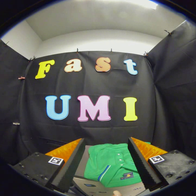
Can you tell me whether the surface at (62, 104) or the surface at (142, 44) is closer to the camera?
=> surface at (62, 104)
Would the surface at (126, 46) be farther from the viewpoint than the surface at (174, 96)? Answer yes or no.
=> Yes.
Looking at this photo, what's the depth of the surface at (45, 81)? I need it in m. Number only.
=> 1.02
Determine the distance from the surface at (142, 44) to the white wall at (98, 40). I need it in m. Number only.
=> 1.01
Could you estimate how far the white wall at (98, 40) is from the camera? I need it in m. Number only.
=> 1.57
